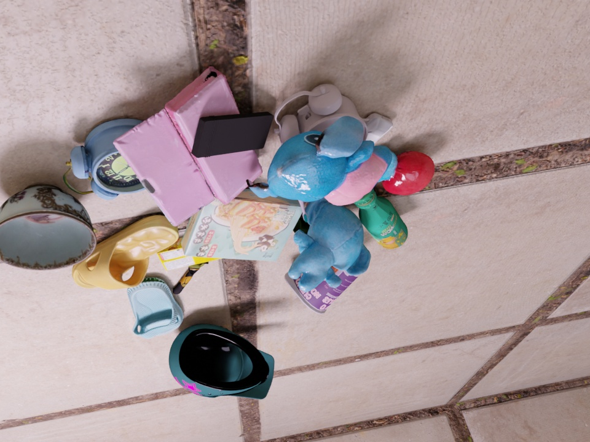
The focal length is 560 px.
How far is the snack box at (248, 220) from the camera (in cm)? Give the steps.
Edges: (188, 221), (294, 227)
Real size: about 19.5 cm
Apparent size = sqrt((294 - 188)^2 + (227 - 221)^2) = 106 px
Depth = focal length * real size / apparent size = 560 * 19.5 / 106 = 103.0 cm
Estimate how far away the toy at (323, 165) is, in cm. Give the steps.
Edges: (258, 197), (363, 125)
Real size: about 18.9 cm
Apparent size = sqrt((363 - 258)^2 + (197 - 125)^2) = 127 px
Depth = focal length * real size / apparent size = 560 * 18.9 / 127 = 83.3 cm
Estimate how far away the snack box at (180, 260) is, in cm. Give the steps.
Edges: (165, 269), (218, 258)
Real size: about 10.7 cm
Apparent size = sqrt((218 - 165)^2 + (269 - 258)^2) = 54 px
Depth = focal length * real size / apparent size = 560 * 10.7 / 54 = 111.0 cm
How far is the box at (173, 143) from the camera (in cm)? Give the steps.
Edges: (140, 181), (239, 110)
Real size: about 17.9 cm
Apparent size = sqrt((239 - 140)^2 + (181 - 110)^2) = 122 px
Depth = focal length * real size / apparent size = 560 * 17.9 / 122 = 82.2 cm
